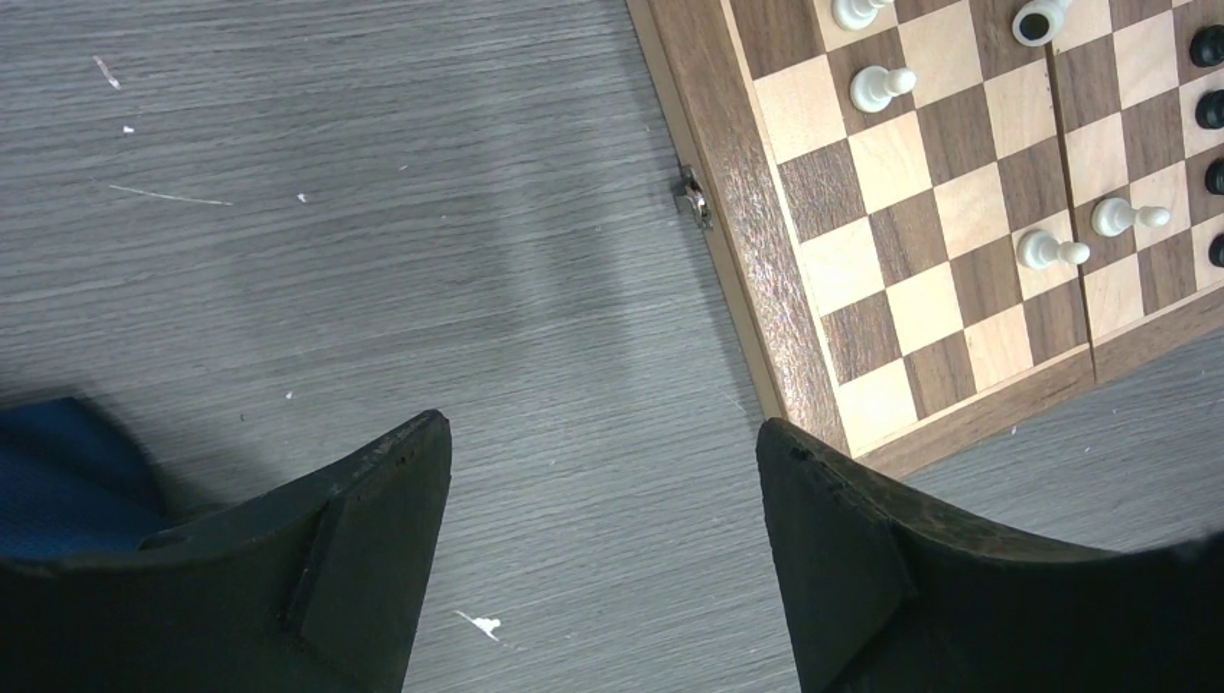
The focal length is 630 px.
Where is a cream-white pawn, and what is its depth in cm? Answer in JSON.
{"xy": [1042, 251], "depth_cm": 25.3}
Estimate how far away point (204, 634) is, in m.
0.06
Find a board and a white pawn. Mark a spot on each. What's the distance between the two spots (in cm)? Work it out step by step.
Board: at (915, 342), depth ≈ 25.6 cm
White pawn: at (878, 85), depth ≈ 22.2 cm
Gap in the image plane ≈ 9.6 cm
Depth gap = 25.6 - 22.2 = 3.4 cm
Total distance = sqrt(gap in the image plane^2 + depth gap^2) = sqrt(9.6^2 + 3.4^2) = 10.2 cm
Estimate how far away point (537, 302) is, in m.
0.24
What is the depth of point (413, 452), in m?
0.12
